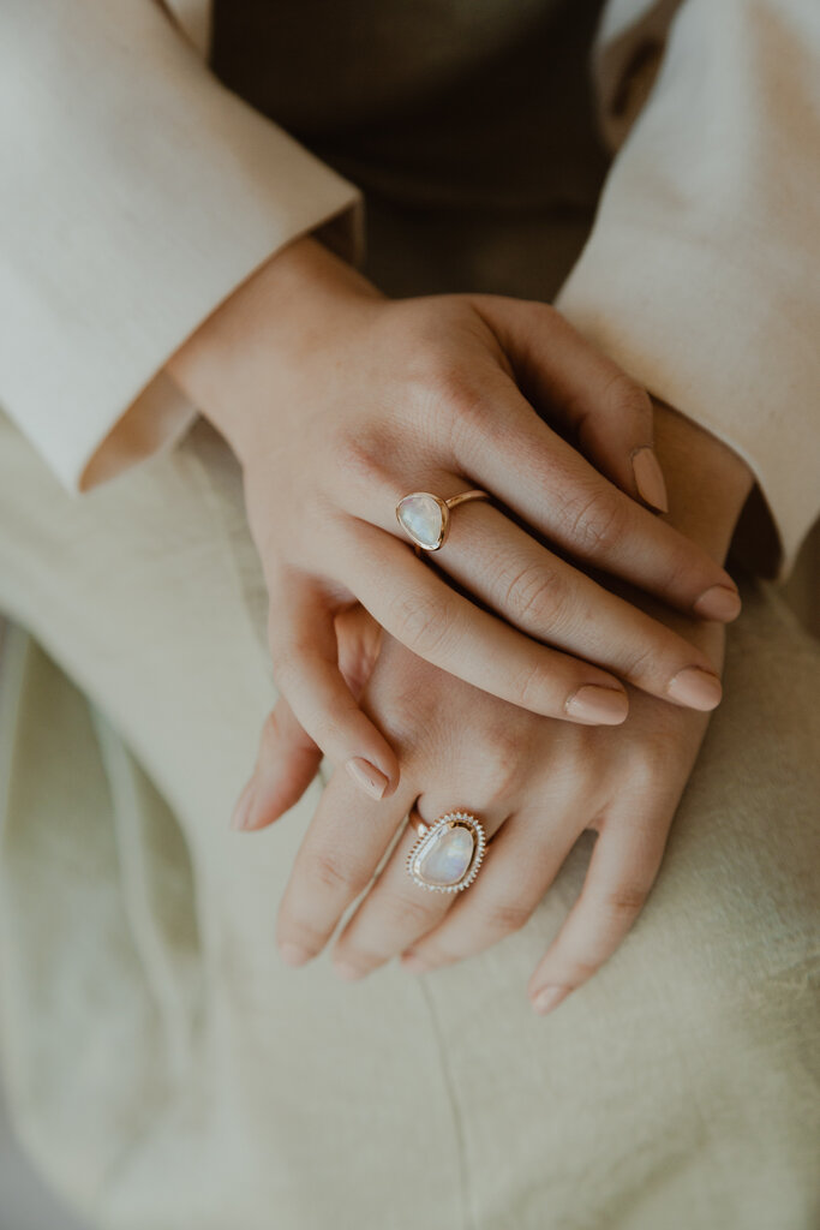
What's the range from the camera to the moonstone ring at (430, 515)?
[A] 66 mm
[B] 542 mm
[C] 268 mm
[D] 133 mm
[C]
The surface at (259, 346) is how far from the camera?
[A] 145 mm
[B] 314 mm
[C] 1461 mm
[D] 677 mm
[B]
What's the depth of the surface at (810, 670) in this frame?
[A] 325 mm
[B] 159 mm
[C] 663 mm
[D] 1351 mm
[A]
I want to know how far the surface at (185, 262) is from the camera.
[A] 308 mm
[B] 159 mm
[A]
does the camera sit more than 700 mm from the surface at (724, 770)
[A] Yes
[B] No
[B]
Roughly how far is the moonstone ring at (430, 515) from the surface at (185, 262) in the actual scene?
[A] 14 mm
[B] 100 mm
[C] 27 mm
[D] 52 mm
[B]
